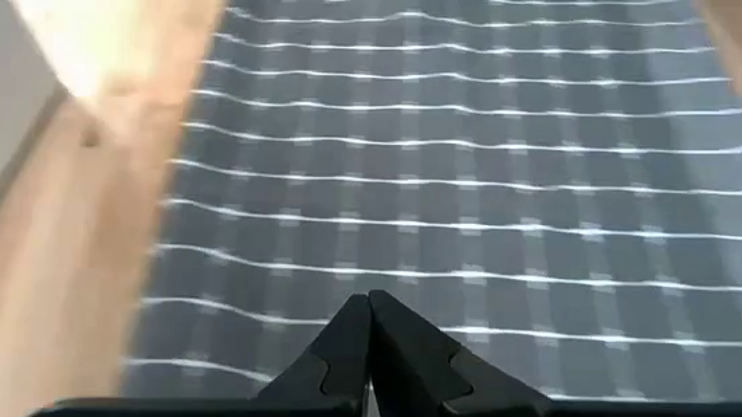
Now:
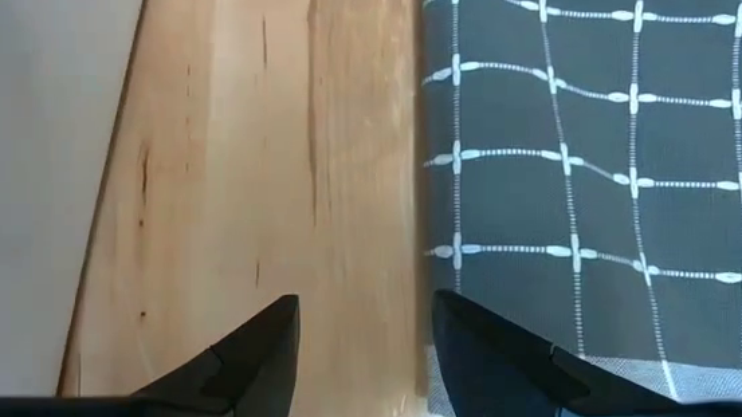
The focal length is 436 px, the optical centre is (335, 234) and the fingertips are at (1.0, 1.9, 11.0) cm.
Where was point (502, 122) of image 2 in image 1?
[188, 280]
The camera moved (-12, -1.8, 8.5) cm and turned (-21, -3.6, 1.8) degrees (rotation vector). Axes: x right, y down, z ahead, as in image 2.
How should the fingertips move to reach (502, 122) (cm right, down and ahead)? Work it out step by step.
In image 1: (188, 280)
Lens distortion: small
Corrected for the turn = (188, 280) rotated by (21, 3.6, -1.8) degrees = (214, 122)
Shift in x = 214 - 502 = -288 px
Pixels from centre = 214 - 335 = -121 px
Depth = (focal length * move right - pixels from centre * move ahead) / shift = (436 * (-12) - (-121) * 8.5) / (-288) = (-5232 - (-1028.5)) / (-288) = -4203.5 / (-288) = 14.6 cm
Right of the camera = (x - centre x) * depth / focal length = (502 - 335) * 14.6 / 436 = 5.6 cm
Down from the camera = (y - centre y) * depth / focal length = (122 - 234) * 14.6 / 436 = -3.8 cm
Offset = (right, down, depth) - fingertips = (5.6, -3.8, 14.6) - (1.0, 1.9, 11.0) = (4.6, -5.7, 3.6) cm
Would closing now pinch that exact spot? no
